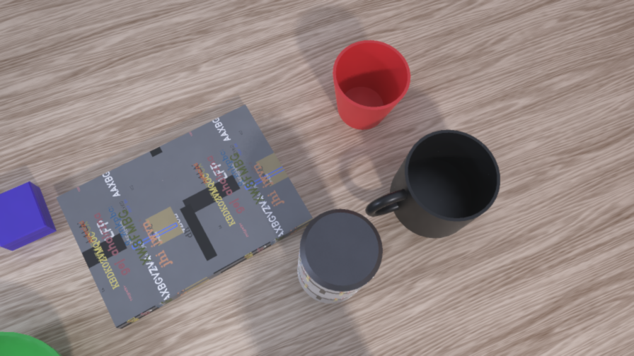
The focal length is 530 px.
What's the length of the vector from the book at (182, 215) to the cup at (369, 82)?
about 0.245 m
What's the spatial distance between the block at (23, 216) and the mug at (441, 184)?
about 0.417 m
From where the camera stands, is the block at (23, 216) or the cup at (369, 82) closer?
the block
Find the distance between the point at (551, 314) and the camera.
about 0.530 m
